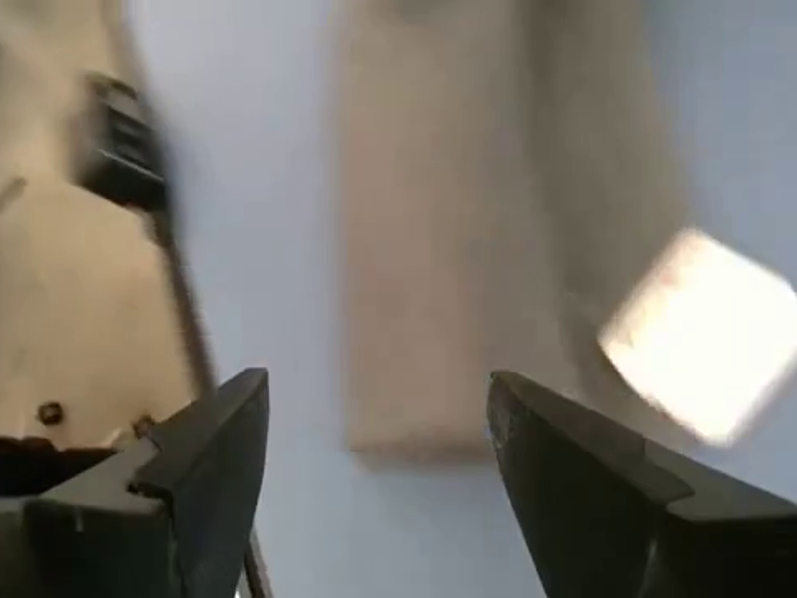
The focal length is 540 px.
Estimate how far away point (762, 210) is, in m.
0.167
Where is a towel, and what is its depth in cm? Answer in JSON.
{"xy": [459, 216], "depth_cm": 21.9}
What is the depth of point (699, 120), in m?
0.181
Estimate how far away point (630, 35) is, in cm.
19.9
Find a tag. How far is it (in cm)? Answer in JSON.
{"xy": [709, 334], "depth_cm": 16.6}
